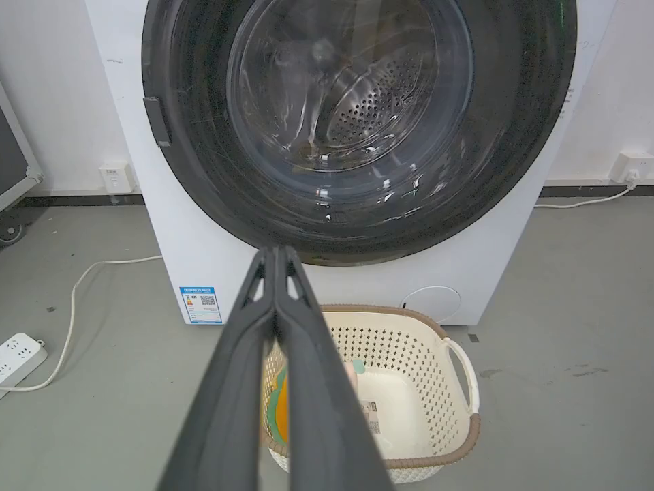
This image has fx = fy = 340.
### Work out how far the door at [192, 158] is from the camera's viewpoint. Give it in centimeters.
About 42.4 cm.

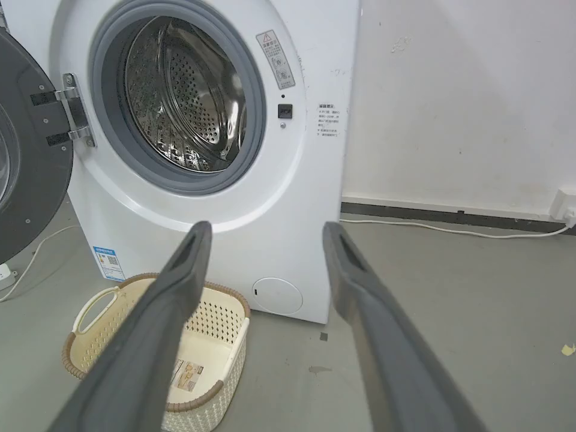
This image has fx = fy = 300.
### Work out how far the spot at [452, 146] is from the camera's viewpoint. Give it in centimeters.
About 93.3 cm.

